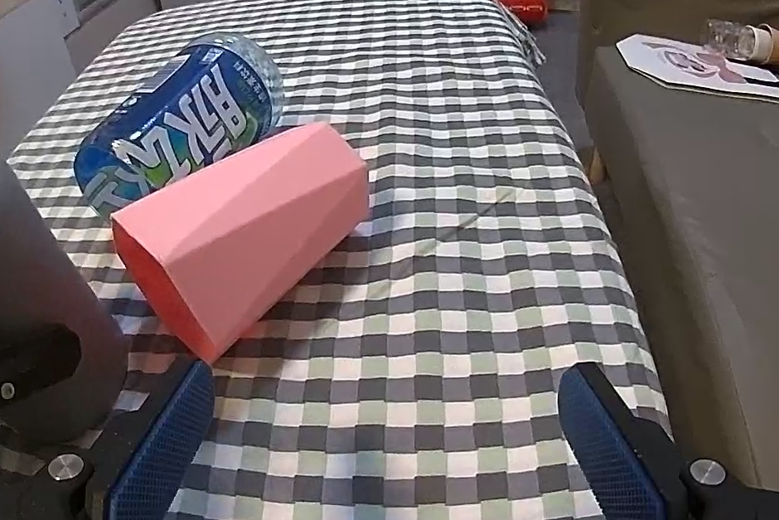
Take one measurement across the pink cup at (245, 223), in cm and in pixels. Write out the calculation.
Real size ≈ 5.6 cm
Endpoints: (197, 172), (299, 280)
Size in pixels = √((299 − 197)² + (280 − 172)²) = 149 px
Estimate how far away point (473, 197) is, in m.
0.25
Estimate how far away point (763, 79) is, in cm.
73.9
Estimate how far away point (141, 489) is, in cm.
7.0
